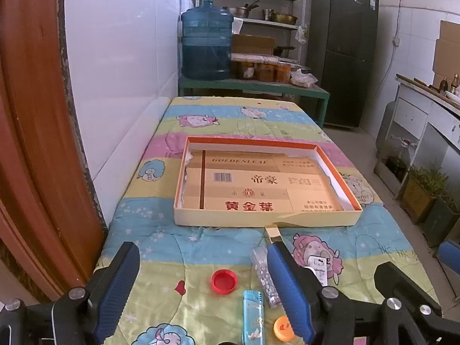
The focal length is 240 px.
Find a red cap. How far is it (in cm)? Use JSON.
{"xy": [224, 280], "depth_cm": 26.2}
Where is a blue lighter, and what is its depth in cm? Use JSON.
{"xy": [253, 324], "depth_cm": 21.1}
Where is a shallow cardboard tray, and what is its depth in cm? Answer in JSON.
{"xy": [268, 218], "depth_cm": 32.3}
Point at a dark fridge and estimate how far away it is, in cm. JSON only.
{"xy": [341, 53], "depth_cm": 166.0}
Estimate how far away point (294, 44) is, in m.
1.895
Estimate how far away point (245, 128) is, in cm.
63.1
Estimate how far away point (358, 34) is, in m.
1.515
